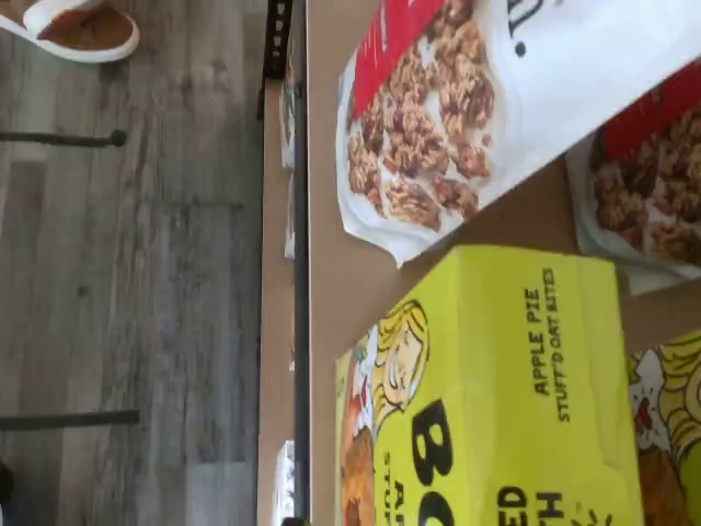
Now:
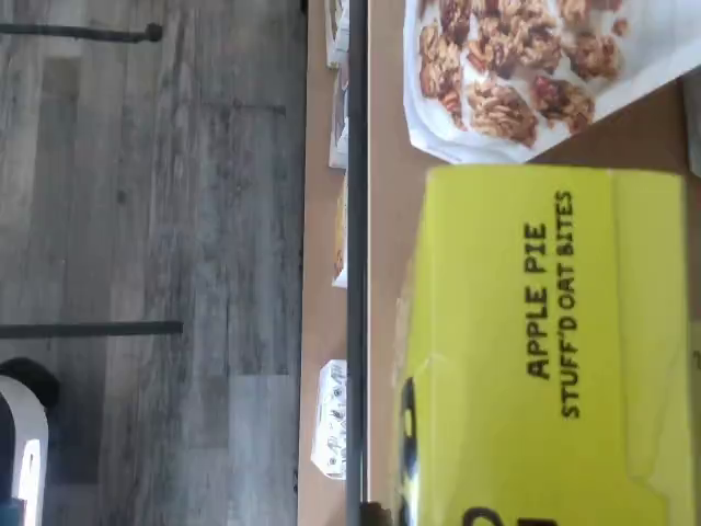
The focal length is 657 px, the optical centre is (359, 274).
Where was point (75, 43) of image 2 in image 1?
[41, 148]
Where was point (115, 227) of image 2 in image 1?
[75, 320]
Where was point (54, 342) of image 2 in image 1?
[9, 435]
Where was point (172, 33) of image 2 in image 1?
[136, 139]
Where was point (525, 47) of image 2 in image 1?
[423, 155]
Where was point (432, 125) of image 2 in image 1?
[360, 214]
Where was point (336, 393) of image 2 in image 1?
[292, 473]
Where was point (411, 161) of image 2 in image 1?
[346, 244]
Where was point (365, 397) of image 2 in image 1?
[310, 447]
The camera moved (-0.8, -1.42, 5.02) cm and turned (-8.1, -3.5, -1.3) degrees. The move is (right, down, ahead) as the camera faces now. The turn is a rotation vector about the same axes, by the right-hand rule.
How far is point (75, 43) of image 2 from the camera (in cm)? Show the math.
Same point in image 1: (41, 148)
Lens distortion: small
Corrected for the turn = (41, 148) rotated by (8.1, 3.5, 1.3) degrees = (82, 46)
Parallax in x = 82 - 75 = 7 px, too small to triangulate
Depth by eye ≈ 104.3 cm
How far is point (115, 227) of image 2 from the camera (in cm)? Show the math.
Same point in image 1: (75, 320)
Lens distortion: small
Corrected for the turn = (75, 320) rotated by (8.1, 3.5, 1.3) degrees = (121, 221)
Parallax in x = 121 - 115 = 6 px, too small to triangulate
Depth by eye ≈ 98.8 cm
